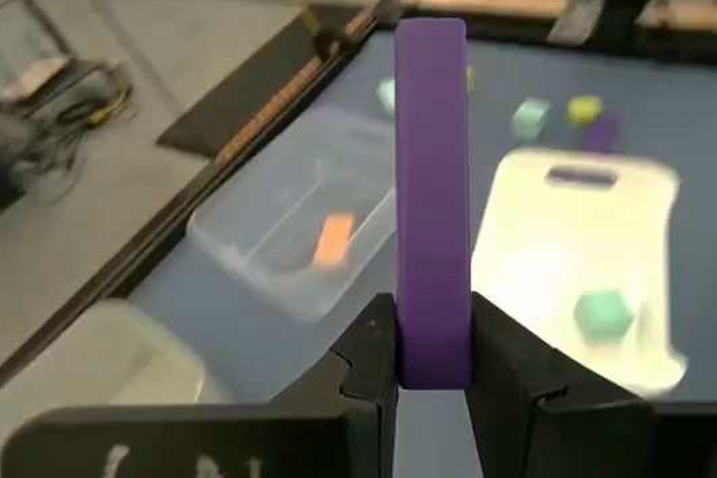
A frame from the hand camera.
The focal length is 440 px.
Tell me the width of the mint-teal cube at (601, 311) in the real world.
4.1 cm
